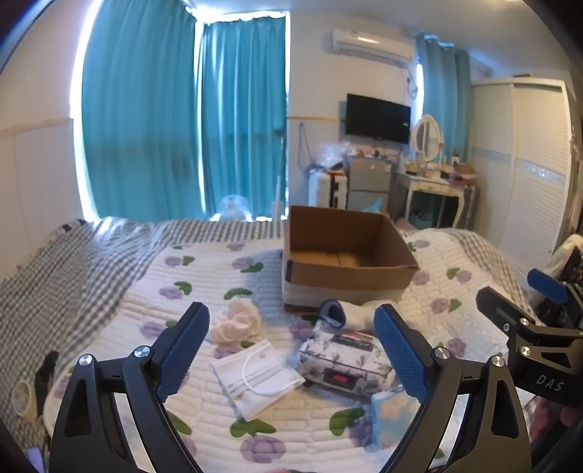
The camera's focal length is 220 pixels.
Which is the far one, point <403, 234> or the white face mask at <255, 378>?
Point <403, 234>

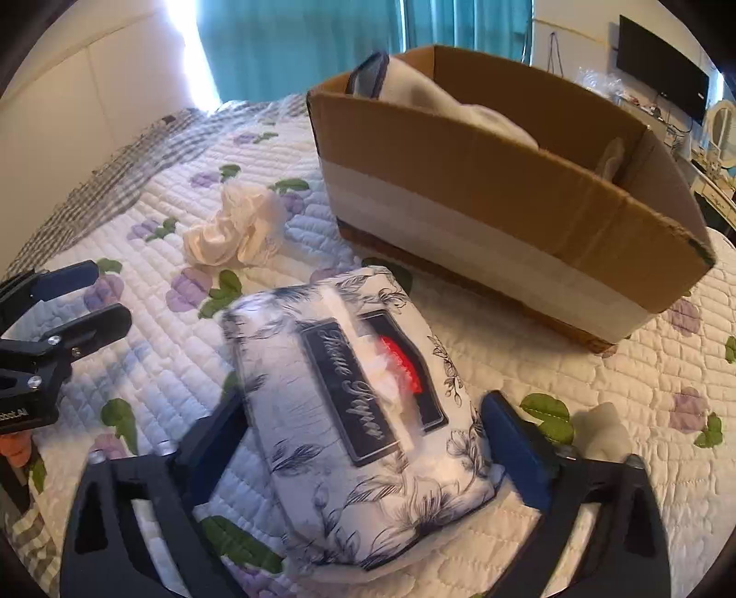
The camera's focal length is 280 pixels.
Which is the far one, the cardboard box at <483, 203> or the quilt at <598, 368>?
The quilt

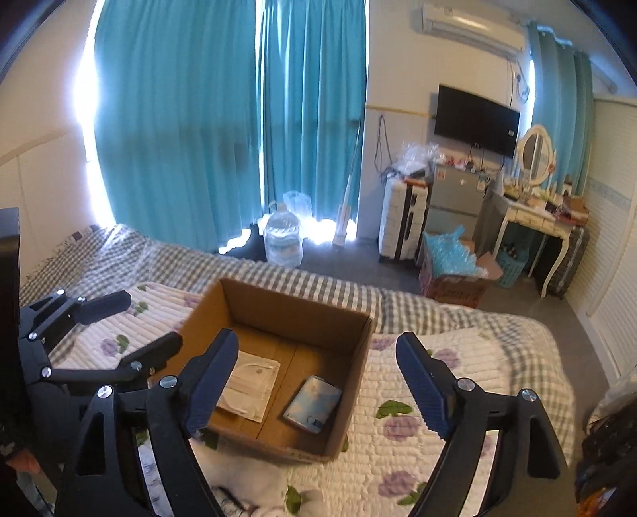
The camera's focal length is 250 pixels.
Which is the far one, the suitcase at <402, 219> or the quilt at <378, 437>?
The suitcase

